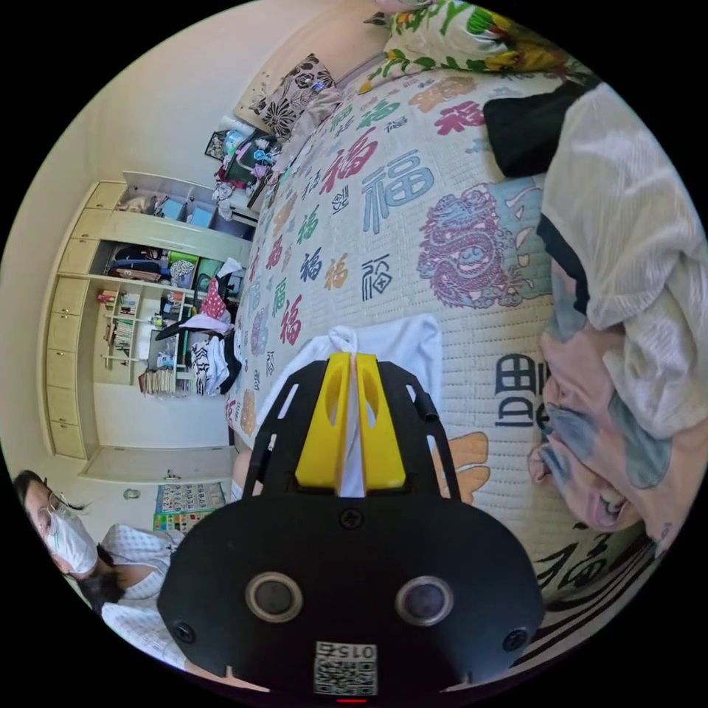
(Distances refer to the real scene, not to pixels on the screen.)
### For the log: distance between the spot at (413, 307) and the spot at (251, 181)?
I'd say 2.17 m.

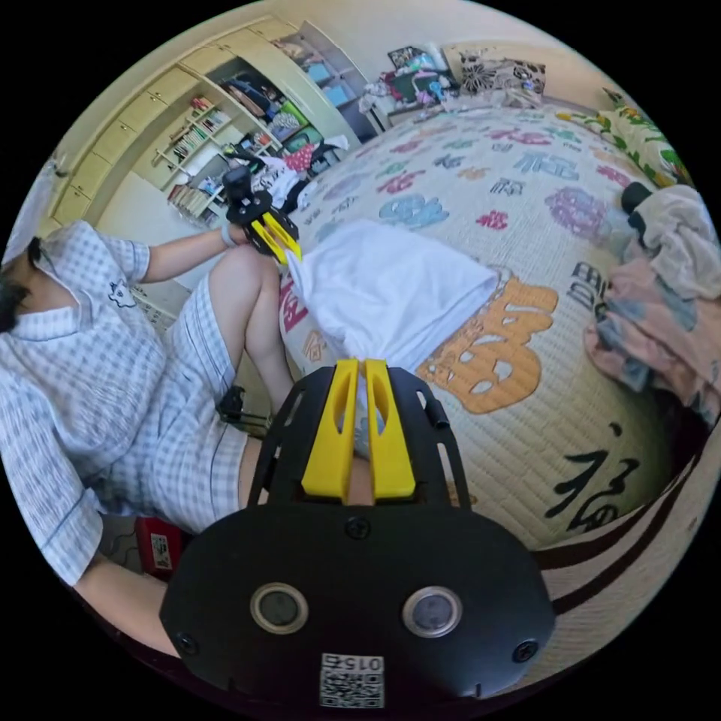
### For the log: distance between the spot at (209, 213) and the spot at (307, 405)?
I'd say 2.61 m.

